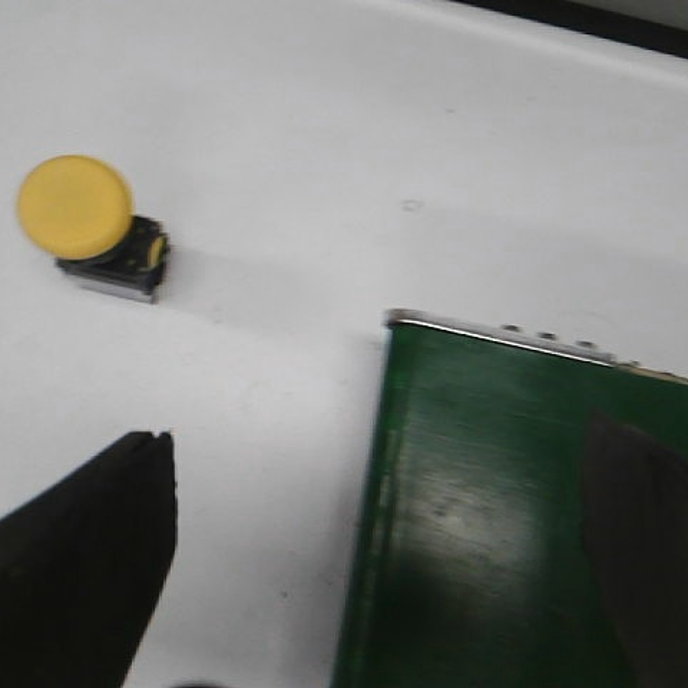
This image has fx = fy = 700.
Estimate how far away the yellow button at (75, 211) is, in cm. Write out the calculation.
Real size ≈ 3.7 cm
Edge pixels: (75, 155), (75, 258)
Size in the image = 258 − 155 = 103 px
Depth = focal length × real size / size in the image = 700 × 3.7 / 103 = 25.1 cm
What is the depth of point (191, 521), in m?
0.289
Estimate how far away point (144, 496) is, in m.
0.104
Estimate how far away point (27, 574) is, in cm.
7.5
